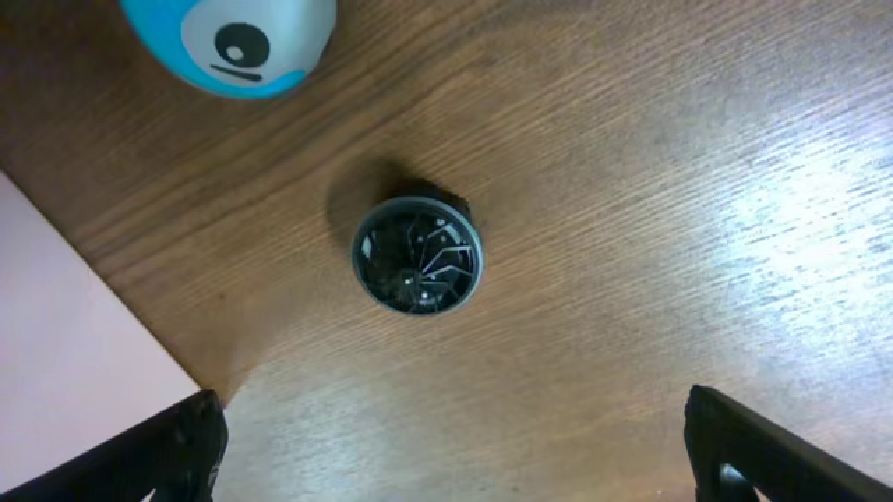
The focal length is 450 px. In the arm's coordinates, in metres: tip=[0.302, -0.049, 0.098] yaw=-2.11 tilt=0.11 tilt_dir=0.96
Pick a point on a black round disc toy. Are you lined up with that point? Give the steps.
Black round disc toy: pixel (416, 251)
Where the gripper would land: (468, 249)
Gap right in the picture ≈ -0.019 m
Gap up in the picture ≈ -0.001 m
Picture right, in the arm's axes = (cos(yaw), sin(yaw)) = (cos(-2.11), sin(-2.11)) = (-0.513, -0.858)
Picture up, in the arm's axes = (-sin(yaw), cos(yaw)) = (0.858, -0.513)
Move = gap right * picture right + gap up * picture up = -0.019 * (-0.513, -0.858) + (-0.001) * (0.858, -0.513) = (0.009, 0.017) m
Target = tip + move = (0.302, -0.049) + (0.009, 0.017) = (0.311, -0.032) m
Distance to move = sqrt(0.009^2 + 0.017^2) = 0.019 m
Lined up (within 0.02 m)? 0.019 < 0.02, so yes
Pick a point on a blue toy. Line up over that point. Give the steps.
Blue toy: pixel (240, 46)
Where the gripper would land: (468, 249)
Gap right in the picture ≈ -0.061 m
Gap up in the picture ≈ 0.071 m
Picture right, in the arm's axes = (cos(yaw), sin(yaw)) = (cos(-2.11), sin(-2.11)) = (-0.513, -0.858)
Picture up, in the arm's axes = (-sin(yaw), cos(yaw)) = (0.858, -0.513)
Move = gap right * picture right + gap up * picture up = -0.061 * (-0.513, -0.858) + 0.071 * (0.858, -0.513) = (0.092, 0.016) m
Target = tip + move = (0.302, -0.049) + (0.092, 0.016) = (0.394, -0.033) m
Distance to move = sqrt(0.092^2 + 0.016^2) = 0.093 m
Lined up to begin with (within 0.02 m)? 0.093 >= 0.02, so no
